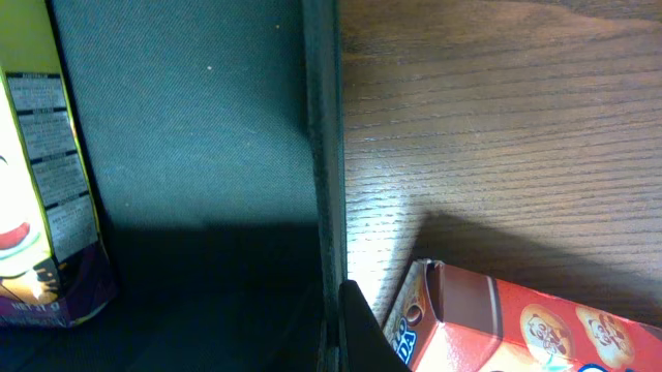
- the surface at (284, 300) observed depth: 148 mm.
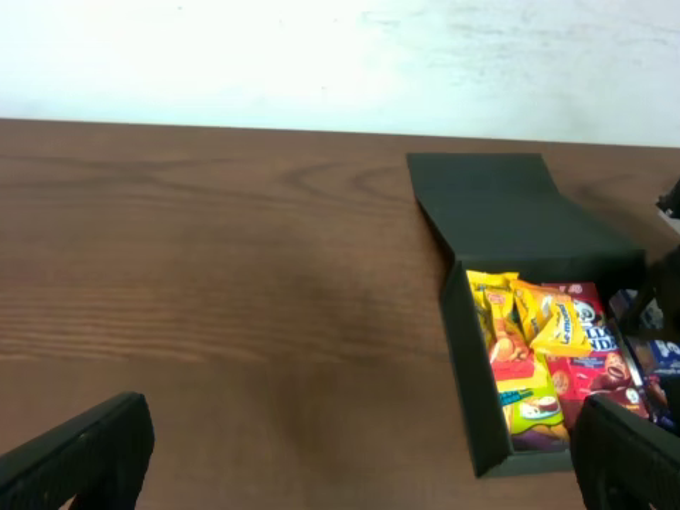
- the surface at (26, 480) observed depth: 64 mm.
